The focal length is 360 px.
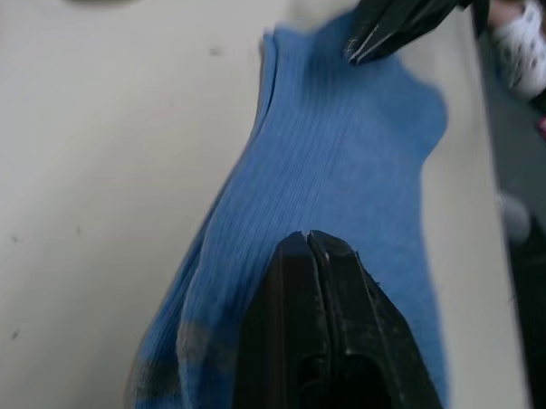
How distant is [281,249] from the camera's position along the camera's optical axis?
0.08 metres

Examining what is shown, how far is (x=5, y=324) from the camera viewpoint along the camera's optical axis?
0.10m

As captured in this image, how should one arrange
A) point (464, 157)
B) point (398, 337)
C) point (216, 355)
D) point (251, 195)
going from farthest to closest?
point (464, 157)
point (251, 195)
point (216, 355)
point (398, 337)

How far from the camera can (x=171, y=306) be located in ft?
0.32

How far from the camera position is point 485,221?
6.82 inches

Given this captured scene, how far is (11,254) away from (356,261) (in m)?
0.11

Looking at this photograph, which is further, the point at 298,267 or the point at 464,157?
the point at 464,157

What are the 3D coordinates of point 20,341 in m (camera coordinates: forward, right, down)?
(0.100, -0.071, 0.039)

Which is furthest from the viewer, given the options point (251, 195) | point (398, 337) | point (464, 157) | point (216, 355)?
point (464, 157)

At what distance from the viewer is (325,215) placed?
12.5 cm

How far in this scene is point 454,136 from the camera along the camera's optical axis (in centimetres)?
20.8

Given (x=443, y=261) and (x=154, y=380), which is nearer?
(x=154, y=380)

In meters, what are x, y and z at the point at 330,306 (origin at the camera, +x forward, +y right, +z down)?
(0.063, 0.010, 0.018)

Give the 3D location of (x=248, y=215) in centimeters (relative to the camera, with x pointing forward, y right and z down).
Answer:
(10.9, -0.7, 0.4)

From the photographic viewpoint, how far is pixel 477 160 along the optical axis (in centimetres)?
20.1

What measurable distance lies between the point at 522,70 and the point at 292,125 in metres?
1.09

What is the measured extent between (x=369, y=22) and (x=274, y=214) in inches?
3.20

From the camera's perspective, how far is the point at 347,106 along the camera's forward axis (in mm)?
153

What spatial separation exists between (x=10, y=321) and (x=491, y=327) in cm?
16.9

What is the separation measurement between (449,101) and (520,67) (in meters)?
0.95

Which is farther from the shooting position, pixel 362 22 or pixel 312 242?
pixel 362 22

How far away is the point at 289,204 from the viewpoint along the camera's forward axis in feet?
0.40
